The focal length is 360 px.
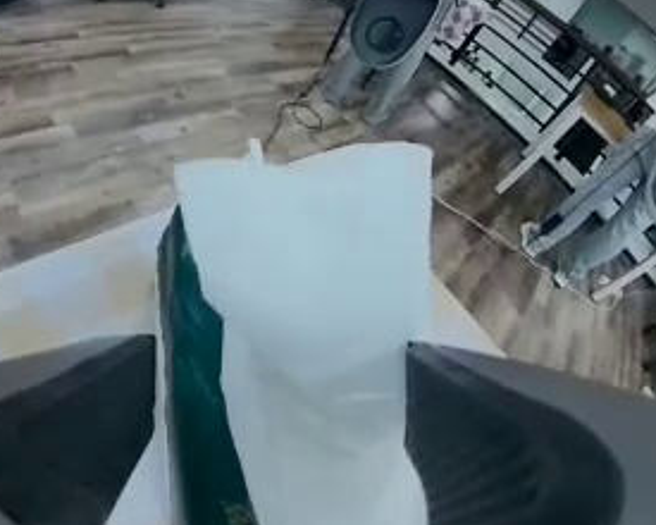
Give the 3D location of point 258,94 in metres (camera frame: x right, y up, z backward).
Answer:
(-0.322, 0.785, -1.551)

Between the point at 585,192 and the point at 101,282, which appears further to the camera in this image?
the point at 585,192

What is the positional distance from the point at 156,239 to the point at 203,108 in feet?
4.37

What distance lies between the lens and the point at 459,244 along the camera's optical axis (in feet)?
5.28

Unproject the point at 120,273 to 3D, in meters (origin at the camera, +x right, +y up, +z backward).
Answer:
(-0.125, -0.011, -0.203)

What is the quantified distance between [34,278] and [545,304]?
76.77 inches

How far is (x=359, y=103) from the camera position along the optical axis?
1887 millimetres

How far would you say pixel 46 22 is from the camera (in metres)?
1.16

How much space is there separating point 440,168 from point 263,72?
3.544 feet

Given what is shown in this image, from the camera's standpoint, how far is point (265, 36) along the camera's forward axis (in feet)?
6.17

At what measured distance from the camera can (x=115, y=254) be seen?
21.0 cm

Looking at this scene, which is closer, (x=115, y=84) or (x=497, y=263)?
(x=115, y=84)

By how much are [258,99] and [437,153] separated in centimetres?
105.1

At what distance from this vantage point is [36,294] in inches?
6.69

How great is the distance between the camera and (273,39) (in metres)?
1.91

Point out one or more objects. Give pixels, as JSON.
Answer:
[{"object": "green pack", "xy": [192, 425]}, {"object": "white tissue", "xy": [313, 306]}]

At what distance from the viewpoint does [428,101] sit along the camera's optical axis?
2.32m

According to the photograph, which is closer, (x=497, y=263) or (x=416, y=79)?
(x=497, y=263)
